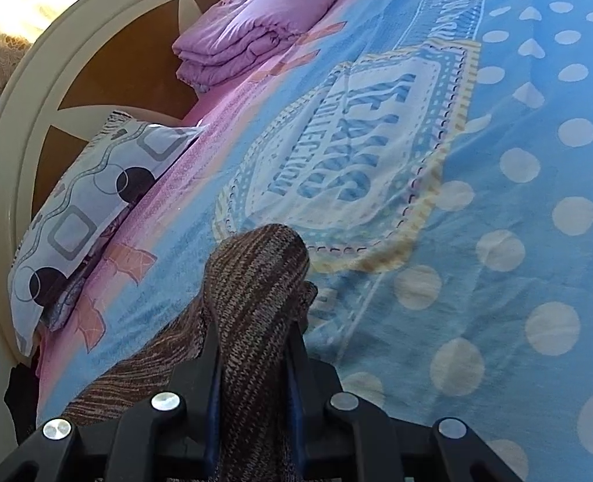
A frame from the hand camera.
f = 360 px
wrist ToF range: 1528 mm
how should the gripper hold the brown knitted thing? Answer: gently but firmly, avoid snagging the knit
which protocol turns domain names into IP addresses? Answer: DNS
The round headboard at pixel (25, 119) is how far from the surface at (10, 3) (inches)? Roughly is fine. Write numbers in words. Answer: Seventeen inches
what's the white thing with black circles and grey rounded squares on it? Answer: a pillow
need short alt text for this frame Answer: Gripper holding brown knit fabric over a bed
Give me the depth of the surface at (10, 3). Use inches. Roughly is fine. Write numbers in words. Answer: Twenty-five inches
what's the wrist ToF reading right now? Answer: 1528 mm
